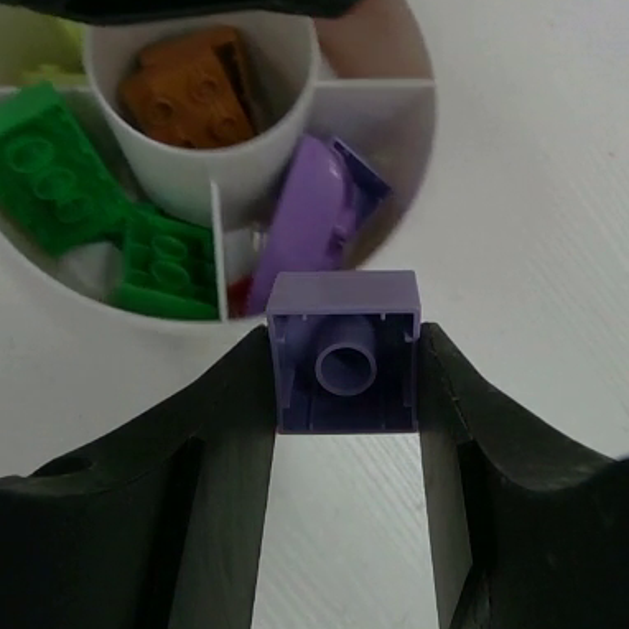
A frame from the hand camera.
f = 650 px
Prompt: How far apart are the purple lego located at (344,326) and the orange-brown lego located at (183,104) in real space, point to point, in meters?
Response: About 0.116 meters.

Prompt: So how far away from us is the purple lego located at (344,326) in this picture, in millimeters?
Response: About 130 millimeters.

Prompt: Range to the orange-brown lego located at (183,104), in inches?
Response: About 8.3 inches.

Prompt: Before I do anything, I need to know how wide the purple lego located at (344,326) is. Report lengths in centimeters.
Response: About 2.9 centimeters.

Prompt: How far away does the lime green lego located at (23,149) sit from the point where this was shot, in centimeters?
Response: About 18.3 centimeters.

